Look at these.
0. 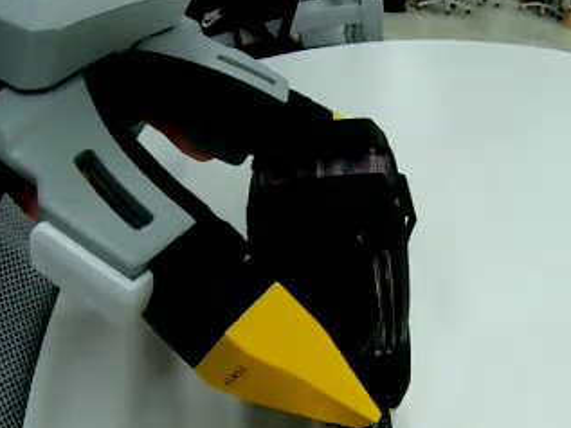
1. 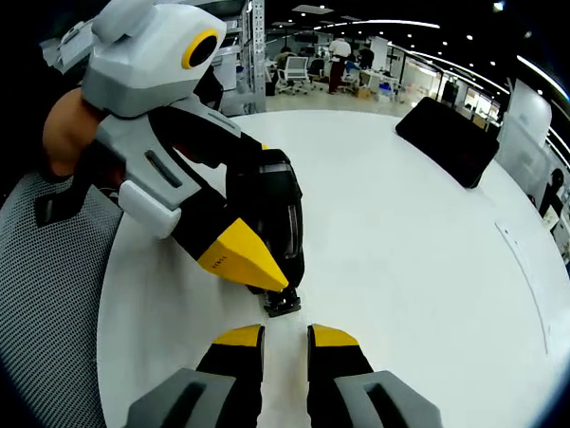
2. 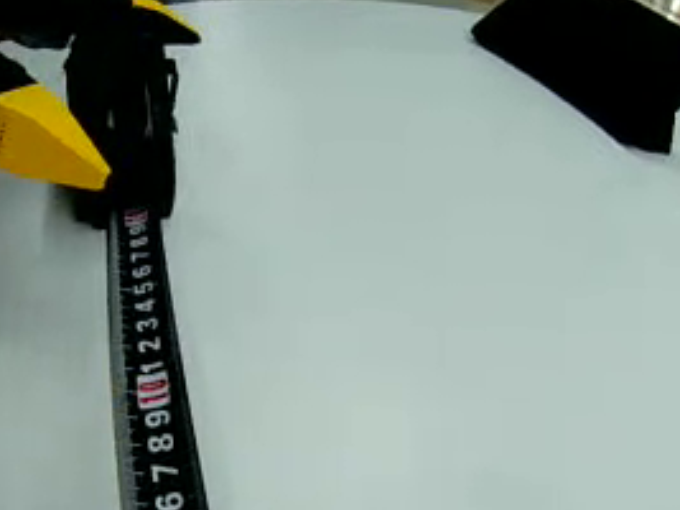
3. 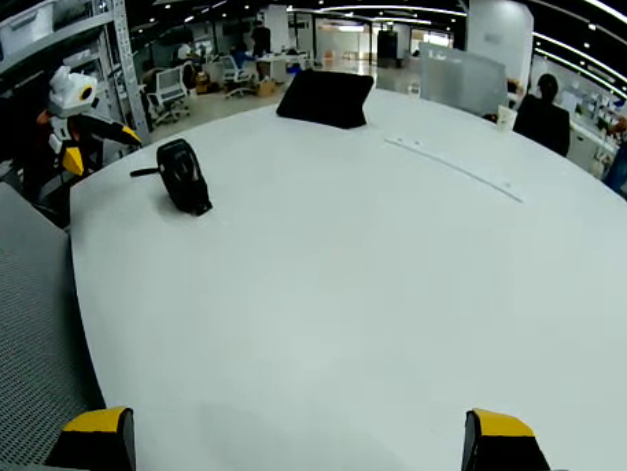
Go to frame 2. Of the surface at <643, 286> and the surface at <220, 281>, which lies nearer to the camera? The surface at <220, 281>.
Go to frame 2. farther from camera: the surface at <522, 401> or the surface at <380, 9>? The surface at <380, 9>.
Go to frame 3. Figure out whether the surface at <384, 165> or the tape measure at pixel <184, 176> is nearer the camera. The tape measure at pixel <184, 176>.
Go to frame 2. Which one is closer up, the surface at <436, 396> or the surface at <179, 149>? The surface at <436, 396>.
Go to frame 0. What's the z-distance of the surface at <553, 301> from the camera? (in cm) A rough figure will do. 14 centimeters.
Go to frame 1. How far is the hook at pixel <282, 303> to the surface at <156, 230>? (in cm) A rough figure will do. 10 centimeters.
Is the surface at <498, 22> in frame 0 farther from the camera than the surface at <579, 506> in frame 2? Yep.
